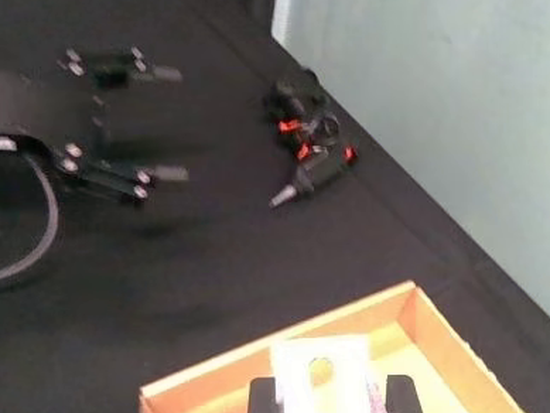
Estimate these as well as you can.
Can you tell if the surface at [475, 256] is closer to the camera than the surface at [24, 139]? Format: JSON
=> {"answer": false}
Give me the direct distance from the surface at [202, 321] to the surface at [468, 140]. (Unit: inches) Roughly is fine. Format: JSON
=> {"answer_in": 22}
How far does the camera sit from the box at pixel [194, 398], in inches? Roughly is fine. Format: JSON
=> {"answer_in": 13}
